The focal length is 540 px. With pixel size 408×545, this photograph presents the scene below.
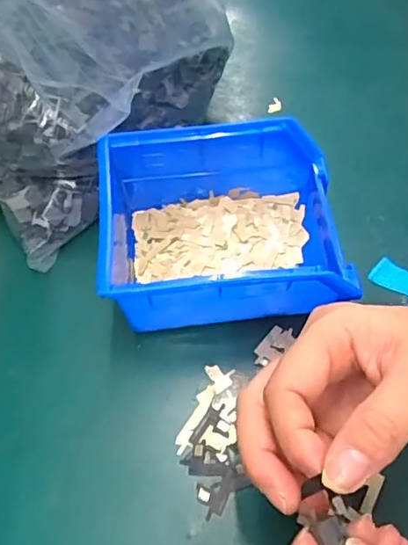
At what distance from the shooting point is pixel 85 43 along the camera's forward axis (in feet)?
1.067

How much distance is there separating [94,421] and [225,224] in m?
0.143

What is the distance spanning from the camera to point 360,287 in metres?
0.302

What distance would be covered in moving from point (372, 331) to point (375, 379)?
0.019 m

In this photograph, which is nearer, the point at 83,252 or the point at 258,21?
the point at 83,252

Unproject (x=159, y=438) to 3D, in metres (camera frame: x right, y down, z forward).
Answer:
(-0.024, 0.089, 0.305)

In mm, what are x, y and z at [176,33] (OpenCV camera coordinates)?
(-18, -151, 334)

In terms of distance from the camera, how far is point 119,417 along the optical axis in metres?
0.312

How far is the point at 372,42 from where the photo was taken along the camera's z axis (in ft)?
1.545

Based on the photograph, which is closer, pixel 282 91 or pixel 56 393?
pixel 56 393

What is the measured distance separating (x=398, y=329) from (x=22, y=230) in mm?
241

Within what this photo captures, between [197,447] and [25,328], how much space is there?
128 millimetres

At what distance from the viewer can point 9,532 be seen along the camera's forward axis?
0.937ft

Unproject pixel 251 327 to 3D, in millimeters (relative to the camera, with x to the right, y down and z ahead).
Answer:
(29, 32, 331)

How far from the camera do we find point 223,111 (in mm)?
422

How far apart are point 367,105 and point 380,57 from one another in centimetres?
6.7

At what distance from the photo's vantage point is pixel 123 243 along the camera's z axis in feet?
1.154

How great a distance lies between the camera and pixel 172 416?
1.015ft

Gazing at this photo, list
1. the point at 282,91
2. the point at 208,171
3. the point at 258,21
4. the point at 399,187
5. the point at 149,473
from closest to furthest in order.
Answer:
the point at 149,473
the point at 208,171
the point at 399,187
the point at 282,91
the point at 258,21

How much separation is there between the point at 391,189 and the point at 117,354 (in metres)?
0.221

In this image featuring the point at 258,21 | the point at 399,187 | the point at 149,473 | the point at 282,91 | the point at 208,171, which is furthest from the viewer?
the point at 258,21

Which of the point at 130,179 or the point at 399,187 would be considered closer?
the point at 130,179

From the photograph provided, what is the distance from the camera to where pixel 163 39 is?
330 mm
